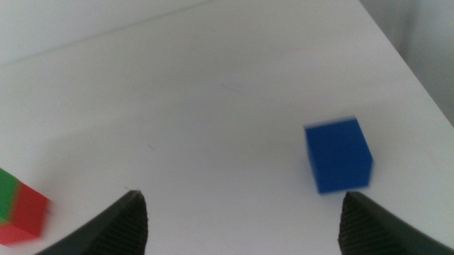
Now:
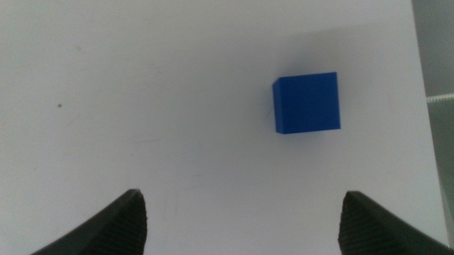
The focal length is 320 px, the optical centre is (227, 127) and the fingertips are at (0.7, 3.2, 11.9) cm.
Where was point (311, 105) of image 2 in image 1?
[339, 146]
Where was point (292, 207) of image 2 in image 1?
out of view
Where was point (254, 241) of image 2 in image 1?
out of view
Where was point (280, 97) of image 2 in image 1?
[310, 145]
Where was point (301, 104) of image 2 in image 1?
[330, 146]
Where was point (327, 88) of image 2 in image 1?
[351, 132]
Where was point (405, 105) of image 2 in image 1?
[446, 160]
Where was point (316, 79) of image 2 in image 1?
[340, 127]
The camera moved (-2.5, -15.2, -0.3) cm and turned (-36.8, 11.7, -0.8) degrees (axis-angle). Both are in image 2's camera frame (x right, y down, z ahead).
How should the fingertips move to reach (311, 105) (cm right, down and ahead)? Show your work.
Match in image 1: (339, 146)
Lens distortion: small
Corrected for the turn = (339, 146) rotated by (36.8, -11.7, 0.8) degrees = (283, -78)
Shift in y = -78 - 105 = -183 px
Pixels from centre = -78 - 127 = -205 px
Depth = (focal length * move down - pixels from centre * move ahead) / shift = (320 * (-15.2) - (-205) * (-0.3)) / (-183) = (-4864 - 61.5) / (-183) = -4925.5 / (-183) = 26.9 cm
Right of the camera = (x - centre x) * depth / focal length = (311 - 227) * 26.9 / 320 = 7.1 cm
Down from the camera = (y - centre y) * depth / focal length = (105 - 127) * 26.9 / 320 = -1.8 cm
Offset = (right, down, depth) - fingertips = (7.1, -1.8, 26.9) - (0.7, 3.2, 11.9) = (6.4, -5.0, 15.0) cm
Would the fingertips close on that exact spot? no
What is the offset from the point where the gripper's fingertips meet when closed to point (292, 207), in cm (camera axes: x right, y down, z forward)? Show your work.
Match in image 1: out of view, so can't triangulate
Depth by eye: about 32.4 cm
Right of the camera = (x - centre x) * depth / focal length = (292 - 227) * 32.4 / 320 = 6.6 cm
Down from the camera = (y - centre y) * depth / focal length = (207 - 127) * 32.4 / 320 = 8.1 cm
Offset = (right, down, depth) - fingertips = (6.6, 8.1, 32.4) - (0.7, 3.2, 11.9) = (5.9, 4.9, 20.5) cm
Would the fingertips close on that exact spot? no
